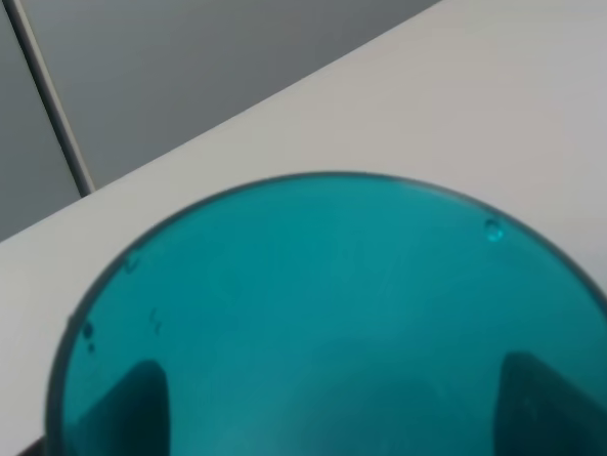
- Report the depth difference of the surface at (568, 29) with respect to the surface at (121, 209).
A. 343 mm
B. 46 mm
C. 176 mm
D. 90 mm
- D
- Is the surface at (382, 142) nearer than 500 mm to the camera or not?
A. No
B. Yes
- B
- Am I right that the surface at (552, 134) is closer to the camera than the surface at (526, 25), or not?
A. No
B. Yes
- B
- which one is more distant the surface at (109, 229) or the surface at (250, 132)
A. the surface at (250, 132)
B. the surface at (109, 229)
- A
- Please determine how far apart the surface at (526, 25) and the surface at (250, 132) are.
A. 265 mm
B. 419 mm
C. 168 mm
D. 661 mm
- C
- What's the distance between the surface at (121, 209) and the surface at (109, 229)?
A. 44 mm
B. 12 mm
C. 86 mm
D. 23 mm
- B
